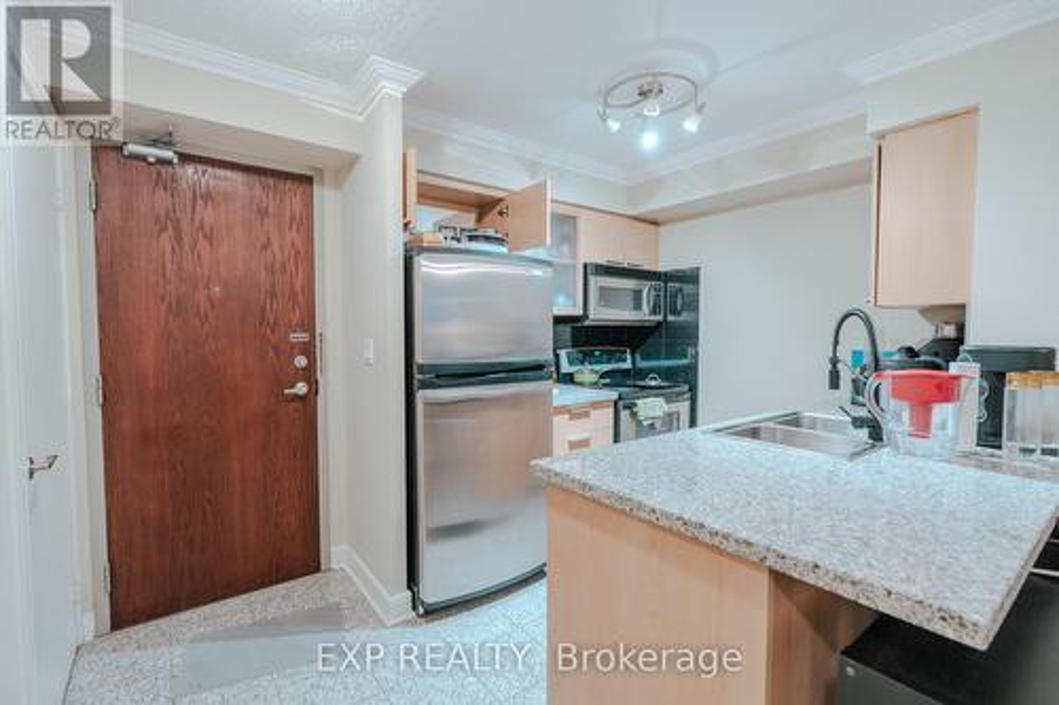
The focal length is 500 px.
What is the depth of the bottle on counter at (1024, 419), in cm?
138.8
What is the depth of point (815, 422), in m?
1.877
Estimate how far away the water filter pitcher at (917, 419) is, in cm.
132.5
